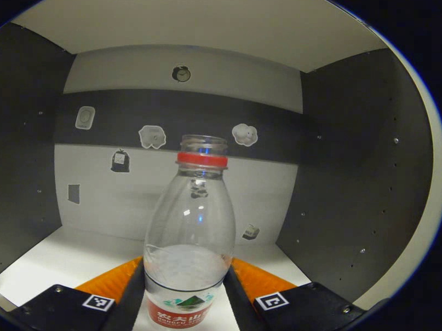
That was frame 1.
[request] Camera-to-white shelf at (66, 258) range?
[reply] 16.2 centimetres.
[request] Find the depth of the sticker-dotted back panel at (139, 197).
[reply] 28.1 centimetres.
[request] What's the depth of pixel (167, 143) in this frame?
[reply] 27.5 centimetres.
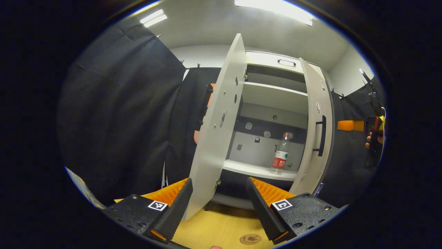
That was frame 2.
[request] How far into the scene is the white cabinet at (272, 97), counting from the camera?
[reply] 54.7 centimetres.
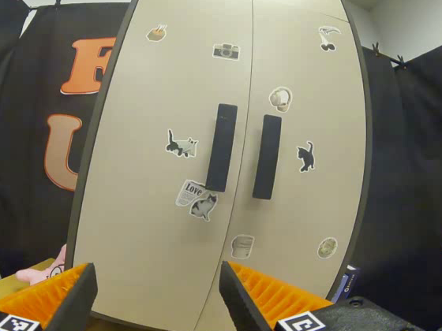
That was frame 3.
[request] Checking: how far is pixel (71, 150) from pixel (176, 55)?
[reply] 68.5 centimetres.
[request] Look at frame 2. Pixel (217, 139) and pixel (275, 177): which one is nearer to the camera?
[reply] Pixel (217, 139).
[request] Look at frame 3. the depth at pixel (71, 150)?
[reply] 82.9 centimetres.
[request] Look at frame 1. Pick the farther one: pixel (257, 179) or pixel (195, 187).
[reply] Pixel (257, 179).
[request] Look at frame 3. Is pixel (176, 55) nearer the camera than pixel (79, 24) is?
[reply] Yes.
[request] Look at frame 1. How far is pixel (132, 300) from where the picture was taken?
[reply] 6.4 centimetres.
